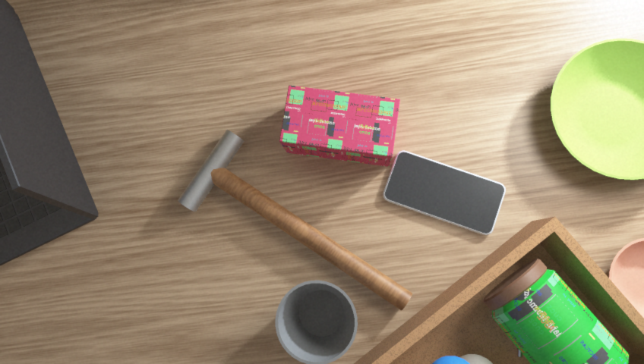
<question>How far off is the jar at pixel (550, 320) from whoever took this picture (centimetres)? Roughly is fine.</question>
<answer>Around 52 centimeters.</answer>
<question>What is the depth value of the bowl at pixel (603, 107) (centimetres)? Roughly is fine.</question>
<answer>Roughly 64 centimeters.</answer>
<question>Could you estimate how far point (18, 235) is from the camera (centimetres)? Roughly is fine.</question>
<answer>Around 66 centimeters.</answer>
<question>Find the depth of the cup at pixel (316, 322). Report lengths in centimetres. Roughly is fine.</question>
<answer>Estimated at 63 centimeters.</answer>
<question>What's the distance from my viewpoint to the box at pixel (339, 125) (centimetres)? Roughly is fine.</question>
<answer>Looks like 59 centimeters.</answer>
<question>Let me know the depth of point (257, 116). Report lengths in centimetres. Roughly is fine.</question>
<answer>About 67 centimeters from the camera.</answer>
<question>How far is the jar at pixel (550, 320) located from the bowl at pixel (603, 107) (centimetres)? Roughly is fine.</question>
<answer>Roughly 29 centimeters.</answer>
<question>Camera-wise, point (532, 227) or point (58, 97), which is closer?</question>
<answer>Point (532, 227) is closer.</answer>
